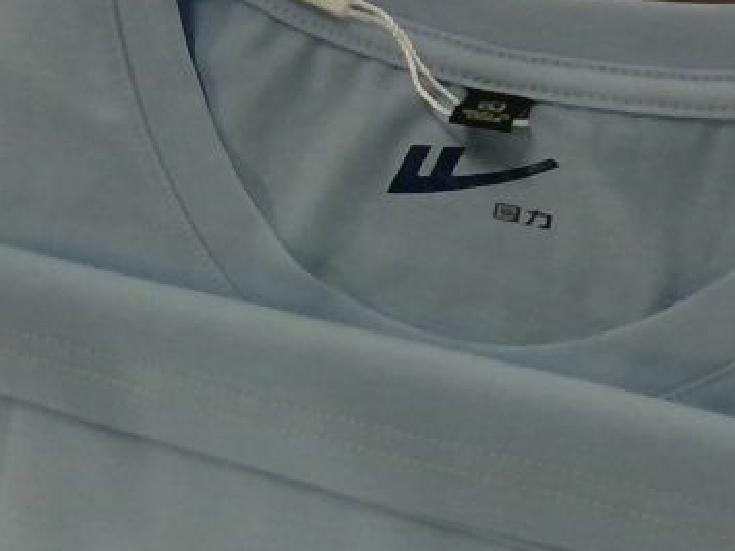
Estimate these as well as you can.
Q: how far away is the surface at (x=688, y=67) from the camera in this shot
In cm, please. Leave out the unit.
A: 20.7
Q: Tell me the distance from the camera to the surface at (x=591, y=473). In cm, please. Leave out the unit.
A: 21.7
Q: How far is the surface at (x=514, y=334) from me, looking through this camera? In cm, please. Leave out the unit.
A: 22.0
